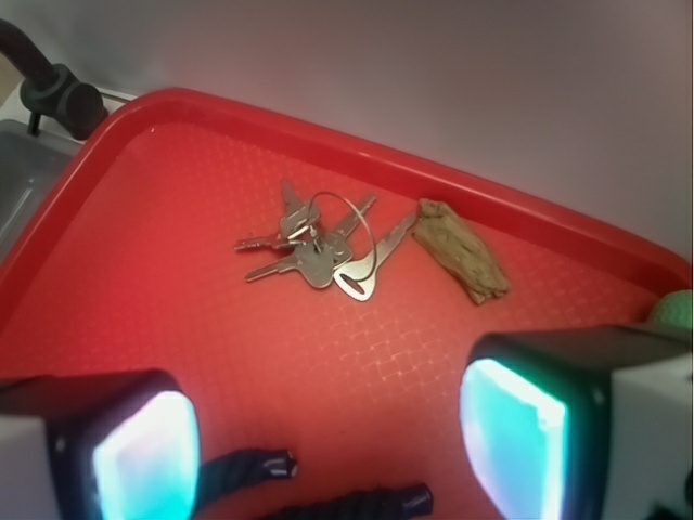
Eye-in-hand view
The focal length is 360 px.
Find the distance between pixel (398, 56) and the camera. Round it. The depth is 0.16 m.
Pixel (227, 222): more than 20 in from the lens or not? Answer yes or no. No
